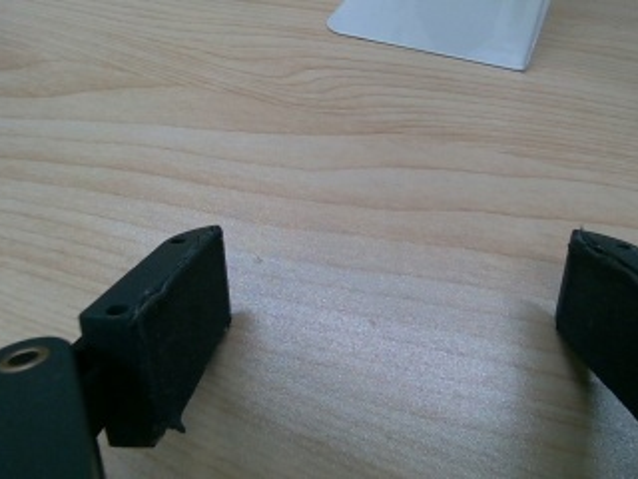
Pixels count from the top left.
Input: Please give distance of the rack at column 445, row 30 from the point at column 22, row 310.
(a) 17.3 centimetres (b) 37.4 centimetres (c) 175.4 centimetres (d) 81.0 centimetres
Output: a
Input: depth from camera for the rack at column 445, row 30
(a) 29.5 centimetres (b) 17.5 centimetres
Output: b
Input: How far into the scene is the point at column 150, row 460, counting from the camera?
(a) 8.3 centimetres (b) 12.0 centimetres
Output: a
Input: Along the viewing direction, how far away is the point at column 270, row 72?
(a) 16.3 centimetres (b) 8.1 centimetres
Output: a
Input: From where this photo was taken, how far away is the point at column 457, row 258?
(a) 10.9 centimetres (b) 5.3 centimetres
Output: a
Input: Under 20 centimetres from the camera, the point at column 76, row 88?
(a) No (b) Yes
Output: b
